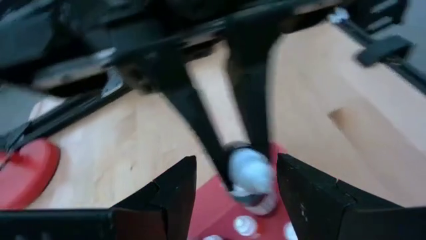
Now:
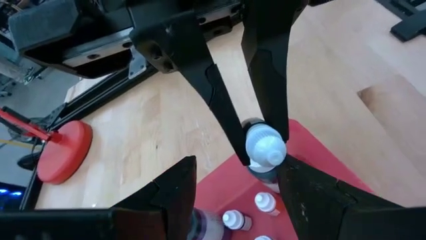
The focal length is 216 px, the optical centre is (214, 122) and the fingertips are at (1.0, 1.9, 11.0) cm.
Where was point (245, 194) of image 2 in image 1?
[224, 219]
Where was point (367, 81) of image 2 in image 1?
[336, 103]
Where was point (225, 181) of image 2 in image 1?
[203, 205]
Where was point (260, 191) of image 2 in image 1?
[240, 214]
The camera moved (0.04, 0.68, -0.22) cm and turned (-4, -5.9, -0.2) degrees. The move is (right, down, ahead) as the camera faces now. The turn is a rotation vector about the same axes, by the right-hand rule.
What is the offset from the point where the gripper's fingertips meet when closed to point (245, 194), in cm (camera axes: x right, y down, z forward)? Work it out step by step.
Match in image 1: (224, 219)
Lens distortion: small
Without the rotation = (224, 219) rotated by (4, 5.9, 0.2) degrees = (246, 202)
Disparity in y = 202 − 194 = 8 px, too small to triangulate
Depth ≈ 22.5 cm
Right of the camera = (x − centre x) × depth ÷ focal length = (245 − 214) × 22.5 ÷ 216 = 3.2 cm
Down from the camera = (y − centre y) × depth ÷ focal length = (194 − 122) × 22.5 ÷ 216 = 7.5 cm
Offset = (right, down, depth) − fingertips = (3.2, 7.5, 22.5) − (1.0, 1.9, 11.0) = (2.2, 5.6, 11.5) cm
Between the fingers? no
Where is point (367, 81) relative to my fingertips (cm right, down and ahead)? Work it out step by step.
Match in image 1: (336, 103)
Lens distortion: small
Without the rotation = (336, 103) rotated by (4, 5.9, 0.2) degrees = (369, 86)
Disparity in y = 86 − 81 = 5 px, too small to triangulate
Depth ≈ 25.3 cm
Right of the camera ≈ 18.1 cm
Down from the camera ≈ -4.9 cm
Offset = (right, down, depth) − fingertips = (18.1, -4.9, 25.3) − (1.0, 1.9, 11.0) = (17.1, -6.8, 14.3) cm
Between the fingers? no
